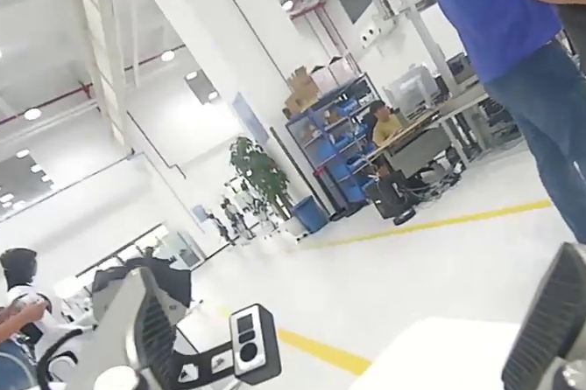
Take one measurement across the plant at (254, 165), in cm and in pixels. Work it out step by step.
True span ≈ 124.4 cm
Edges: (233, 144), (290, 201)
Span in the image = √((290 − 233)² + (201 − 144)²) = 81 px
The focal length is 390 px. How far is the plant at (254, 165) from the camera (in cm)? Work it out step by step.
Depth = focal length × true span / span in the image = 390 × 124.4 / 81 = 599.0 cm
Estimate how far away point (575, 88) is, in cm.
134.2
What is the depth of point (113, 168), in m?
6.581
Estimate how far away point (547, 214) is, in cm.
231.5
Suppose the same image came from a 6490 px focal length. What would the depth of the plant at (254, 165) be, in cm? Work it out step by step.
Depth = focal length × true span / span in the image = 6490 × 124.4 / 81 = 9967.4 cm
